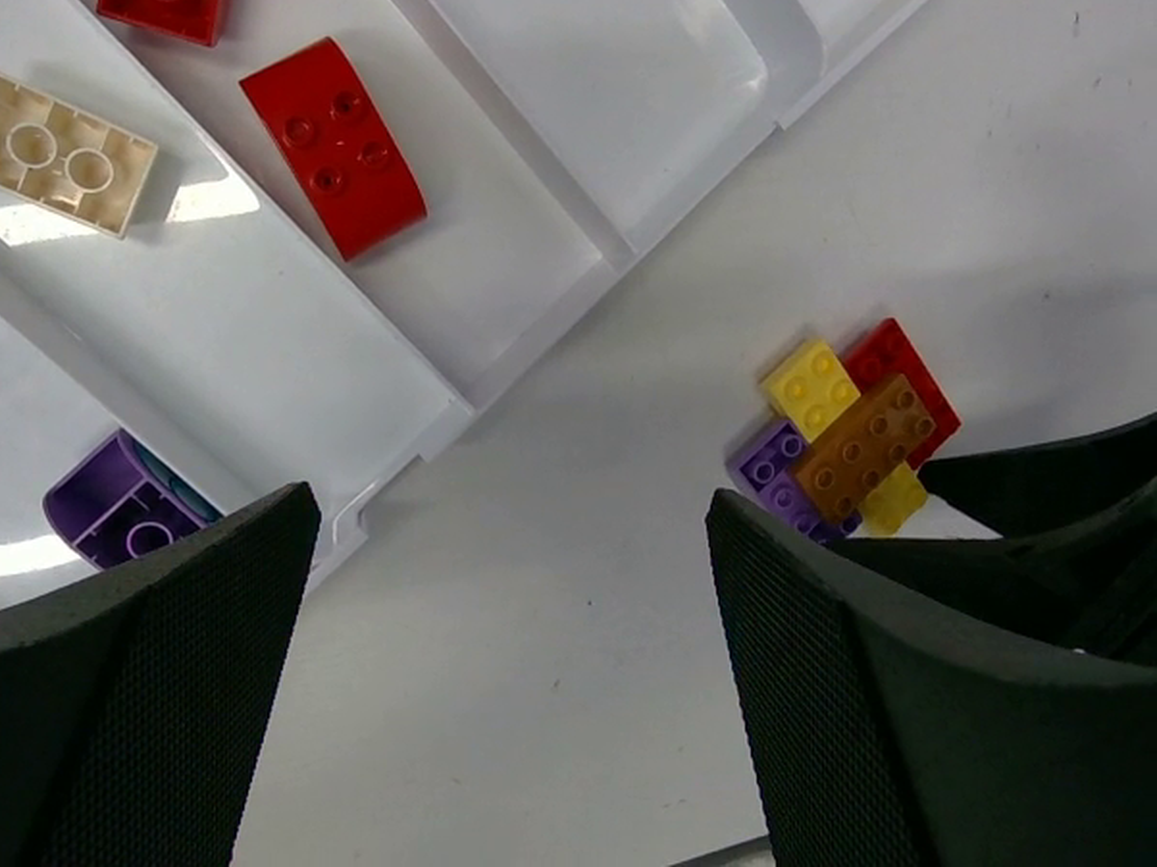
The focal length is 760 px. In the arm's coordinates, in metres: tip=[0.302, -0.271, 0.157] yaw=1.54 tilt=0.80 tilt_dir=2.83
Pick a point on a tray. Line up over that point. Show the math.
Tray: at (580, 116)
Going straight down, the gripper lands at: (422, 410)
Offset right in the picture ≈ 0.058 m
Offset up in the picture ≈ 0.111 m
Picture right, in the arm's axes = (cos(yaw), sin(yaw)) = (cos(1.54), sin(1.54)) = (0.031, 1.000)
Picture up, in the arm's axes = (-sin(yaw), cos(yaw)) = (-1.000, 0.031)
Move = offset right * picture right + offset up * picture up = 0.058 * (0.031, 1.000) + 0.111 * (-1.000, 0.031) = (-0.109, 0.061) m
Goal = tip + move = (0.302, -0.271) + (-0.109, 0.061) = (0.193, -0.210) m
Distance to move = sqrt((-0.109)^2 + 0.061^2) = 0.125 m
Lined up before moving (within 0.02 m)? 0.125 >= 0.02, so no
